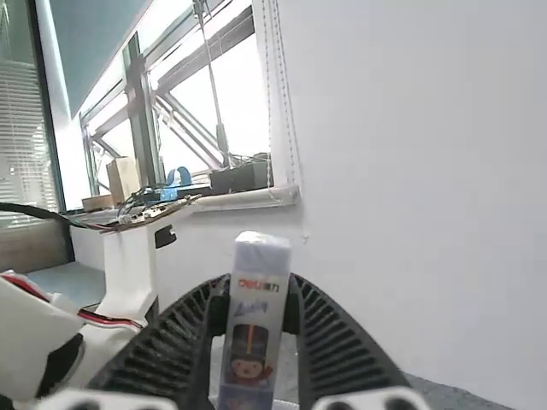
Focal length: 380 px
range to the point at (5, 89): 231cm
far object the point at (108, 312) vs the point at (493, 175): The point at (493, 175)
the point at (208, 89)-the point at (379, 397) closer to camera: The point at (379, 397)
